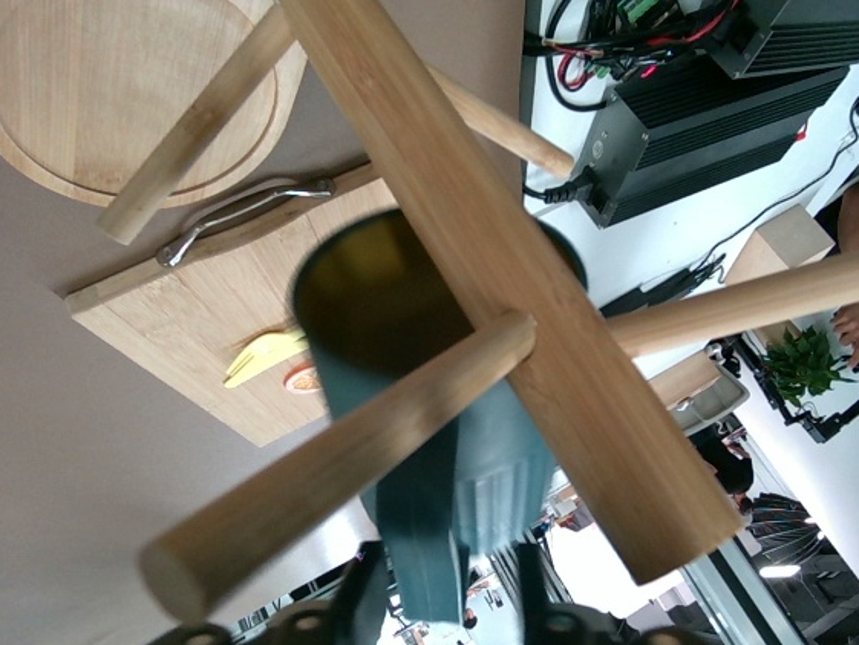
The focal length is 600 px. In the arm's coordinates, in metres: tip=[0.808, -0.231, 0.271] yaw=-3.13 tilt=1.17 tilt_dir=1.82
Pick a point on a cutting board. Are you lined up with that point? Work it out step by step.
Cutting board: at (95, 77)
Spot straight below the gripper: (449, 598)
Gap right in the image ~ -0.029 m
Gap up in the image ~ -0.013 m (measured parallel to the ground, though from here the point appears above the landing spot)
Image right, in the arm's axes = (cos(yaw), sin(yaw)) = (cos(-3.13), sin(-3.13)) = (-1.000, -0.012)
Image up, in the arm's axes = (-sin(yaw), cos(yaw)) = (0.012, -1.000)
Move = gap right * image right + gap up * image up = -0.029 * (-1.000, -0.012) + (-0.013) * (0.012, -1.000) = (0.029, 0.013) m
Goal = tip + move = (0.808, -0.231) + (0.029, 0.013) = (0.837, -0.218) m
Distance to move = sqrt(0.029**2 + 0.013**2) = 0.032 m
Lined up (within 0.02 m)? 0.032 >= 0.02, so no
